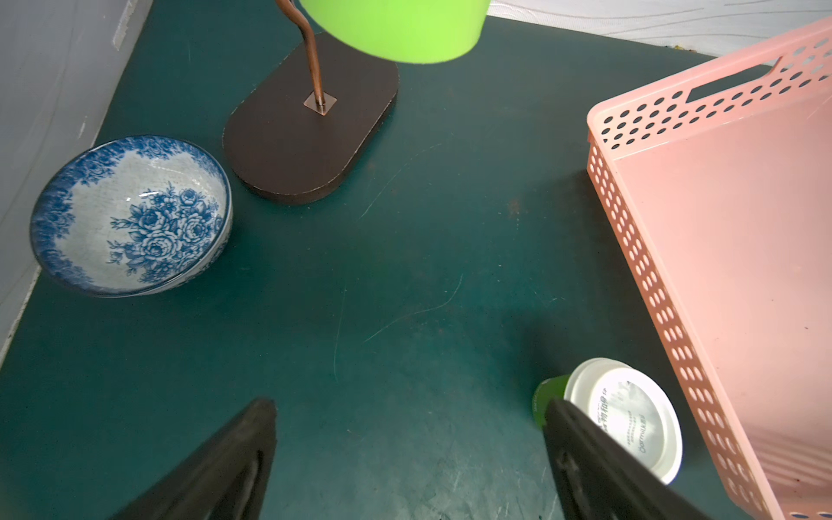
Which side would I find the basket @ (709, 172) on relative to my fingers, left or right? Easy: right.
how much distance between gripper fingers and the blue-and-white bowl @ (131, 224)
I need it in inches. 10.8 inches.
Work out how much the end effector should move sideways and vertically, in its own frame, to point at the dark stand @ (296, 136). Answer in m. It's 0.111 metres to the left and 0.055 metres up in the gripper's frame.
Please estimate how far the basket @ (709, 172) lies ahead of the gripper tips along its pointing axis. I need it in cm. Looks like 24.6 centimetres.
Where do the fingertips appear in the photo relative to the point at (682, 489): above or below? In the photo, the fingertips are above the point at (682, 489).
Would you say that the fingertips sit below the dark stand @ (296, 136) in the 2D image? Yes.
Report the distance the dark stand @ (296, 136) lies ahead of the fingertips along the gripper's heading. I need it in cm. 23.5 centimetres from the fingertips.
